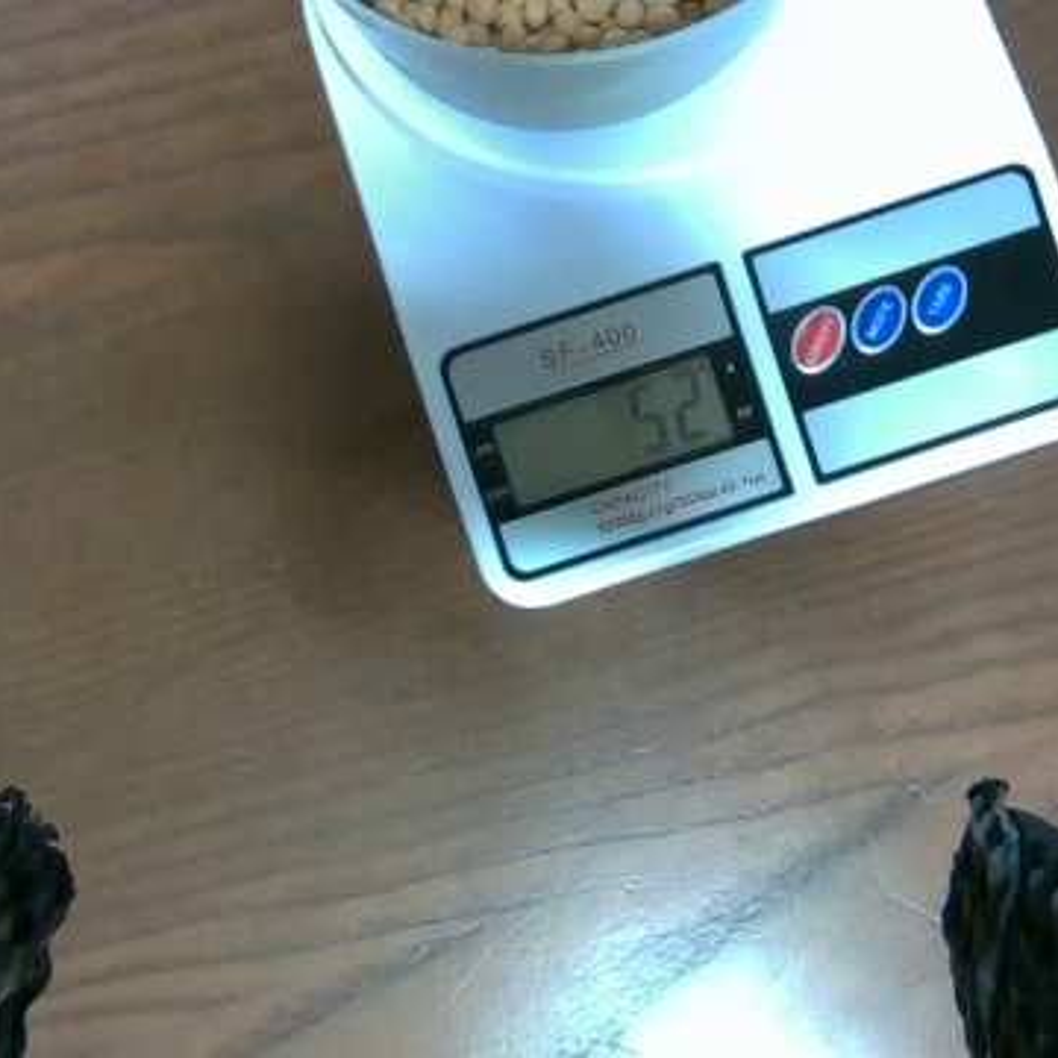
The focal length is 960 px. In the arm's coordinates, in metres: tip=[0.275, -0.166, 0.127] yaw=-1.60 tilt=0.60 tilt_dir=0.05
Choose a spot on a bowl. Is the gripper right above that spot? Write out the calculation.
Bowl: at (577, 89)
Spot straight below the gripper: (535, 752)
Error right in the picture ≈ 0.009 m
Error up in the picture ≈ 0.130 m
Picture right, in the arm's axes = (cos(yaw), sin(yaw)) = (cos(-1.60), sin(-1.60)) = (-0.029, -1.000)
Picture up, in the arm's axes = (-sin(yaw), cos(yaw)) = (1.000, -0.029)
Move = error right × picture right + error up × picture up = 0.009 × (-0.029, -1.000) + 0.130 × (1.000, -0.029) = (0.130, -0.013) m
Target = tip + move = (0.275, -0.166) + (0.130, -0.013) = (0.405, -0.179) m
Length of the move = √(0.130² + (-0.013)²) = 0.131 m
Lined up (within 0.02 m)? 0.131 ≥ 0.02, so no
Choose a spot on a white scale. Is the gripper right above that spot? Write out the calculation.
White scale: at (747, 298)
Spot straight below the gripper: (535, 752)
Error right in the picture ≈ 0.048 m
Error up in the picture ≈ 0.103 m
Picture right, in the arm's axes = (cos(yaw), sin(yaw)) = (cos(-1.60), sin(-1.60)) = (-0.029, -1.000)
Picture up, in the arm's axes = (-sin(yaw), cos(yaw)) = (1.000, -0.029)
Move = error right × picture right + error up × picture up = 0.048 × (-0.029, -1.000) + 0.103 × (1.000, -0.029) = (0.102, -0.051) m
Target = tip + move = (0.275, -0.166) + (0.102, -0.051) = (0.377, -0.217) m
Length of the move = √(0.102² + (-0.051)²) = 0.114 m
Lined up (within 0.02 m)? 0.114 ≥ 0.02, so no
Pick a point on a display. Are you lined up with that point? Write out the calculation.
Display: at (642, 421)
Spot straight below the gripper: (535, 752)
Error right in the picture ≈ 0.024 m
Error up in the picture ≈ 0.076 m
Picture right, in the arm's axes = (cos(yaw), sin(yaw)) = (cos(-1.60), sin(-1.60)) = (-0.029, -1.000)
Picture up, in the arm's axes = (-sin(yaw), cos(yaw)) = (1.000, -0.029)
Move = error right × picture right + error up × picture up = 0.024 × (-0.029, -1.000) + 0.076 × (1.000, -0.029) = (0.075, -0.026) m
Target = tip + move = (0.275, -0.166) + (0.075, -0.026) = (0.350, -0.192) m
Length of the move = √(0.075² + (-0.026)²) = 0.079 m
Lined up (within 0.02 m)? 0.079 ≥ 0.02, so no
